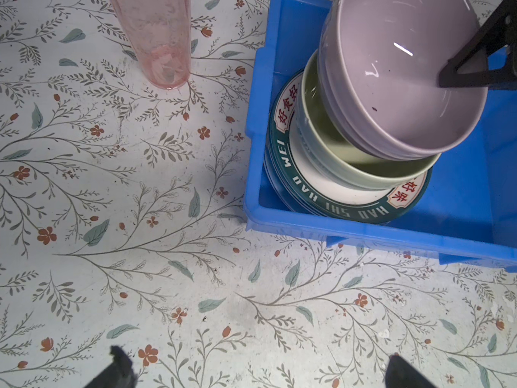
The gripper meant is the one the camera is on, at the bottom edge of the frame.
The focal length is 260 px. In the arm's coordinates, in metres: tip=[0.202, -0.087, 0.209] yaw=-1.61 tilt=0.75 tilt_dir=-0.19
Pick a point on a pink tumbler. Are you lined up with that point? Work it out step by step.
Pink tumbler: at (153, 15)
Going straight down, the gripper lands at: (229, 325)
Error right in the image ~ -0.080 m
Error up in the image ~ 0.262 m
Image right, in the arm's axes = (cos(yaw), sin(yaw)) = (cos(-1.61), sin(-1.61)) = (-0.039, -0.999)
Image up, in the arm's axes = (-sin(yaw), cos(yaw)) = (0.999, -0.039)
Move = error right * image right + error up * image up = -0.080 * (-0.039, -0.999) + 0.262 * (0.999, -0.039) = (0.265, 0.070) m
New position = tip + move = (0.202, -0.087) + (0.265, 0.070) = (0.467, -0.017) m
Length of the move = sqrt(0.265**2 + 0.070**2) = 0.274 m
Lined up (within 0.02 m)? 0.274 >= 0.02, so no
